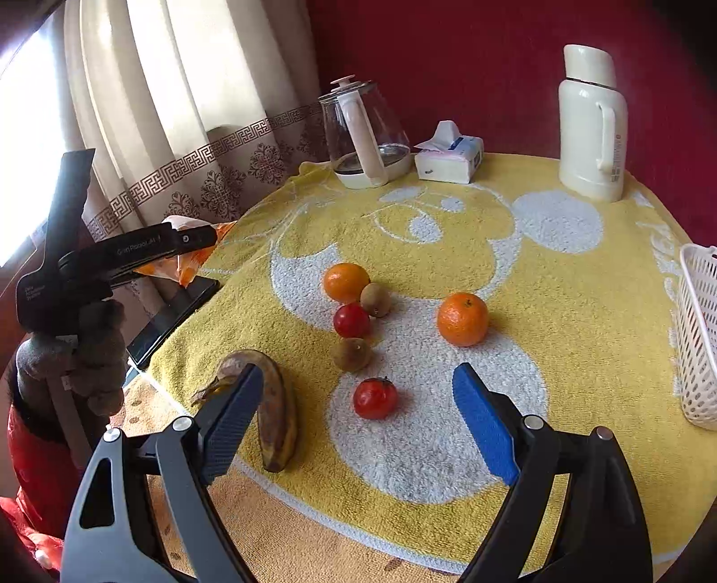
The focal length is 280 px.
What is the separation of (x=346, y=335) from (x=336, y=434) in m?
0.08

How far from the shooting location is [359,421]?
0.569 feet

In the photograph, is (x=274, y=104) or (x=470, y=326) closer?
(x=470, y=326)

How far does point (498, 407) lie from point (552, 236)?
26.6cm

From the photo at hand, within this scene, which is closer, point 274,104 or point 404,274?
point 404,274

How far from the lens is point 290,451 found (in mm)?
156

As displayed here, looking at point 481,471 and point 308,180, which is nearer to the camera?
point 481,471

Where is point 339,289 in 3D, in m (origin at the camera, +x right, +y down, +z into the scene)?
(-0.014, -0.004, 0.248)

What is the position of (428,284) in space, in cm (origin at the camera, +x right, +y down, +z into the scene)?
(6.9, -1.0, 25.3)

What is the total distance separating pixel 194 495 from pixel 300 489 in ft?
0.41

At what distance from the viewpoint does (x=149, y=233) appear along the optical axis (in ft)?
0.44

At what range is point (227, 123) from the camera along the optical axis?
2.113 feet

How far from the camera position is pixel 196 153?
533 mm

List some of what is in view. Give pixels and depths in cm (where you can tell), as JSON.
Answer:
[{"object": "white basket", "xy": [699, 337]}, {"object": "tomato", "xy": [375, 398], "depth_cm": 16.3}, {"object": "yellow towel", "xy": [560, 287], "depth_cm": 20.1}, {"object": "banana", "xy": [274, 404], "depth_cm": 17.0}]

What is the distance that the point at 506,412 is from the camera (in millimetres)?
75

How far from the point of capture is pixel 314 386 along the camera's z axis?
0.20 metres

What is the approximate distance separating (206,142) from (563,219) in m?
0.74

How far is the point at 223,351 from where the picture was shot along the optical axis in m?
0.25
